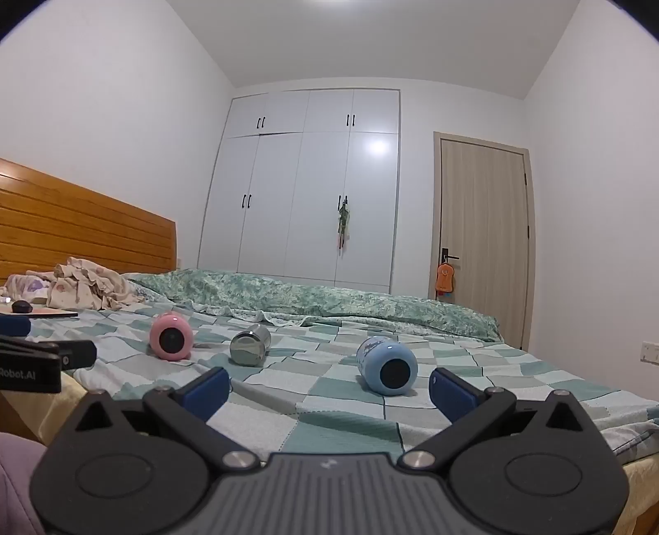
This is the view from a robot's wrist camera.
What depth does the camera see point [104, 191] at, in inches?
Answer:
56.5 inches.
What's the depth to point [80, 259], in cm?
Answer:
92.3 centimetres.
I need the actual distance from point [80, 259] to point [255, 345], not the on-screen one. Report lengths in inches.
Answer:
39.4 inches.
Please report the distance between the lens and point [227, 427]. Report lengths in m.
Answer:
0.259 metres.
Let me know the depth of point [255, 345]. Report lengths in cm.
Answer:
51.9 centimetres.
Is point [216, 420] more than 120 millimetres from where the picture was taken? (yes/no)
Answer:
Yes.
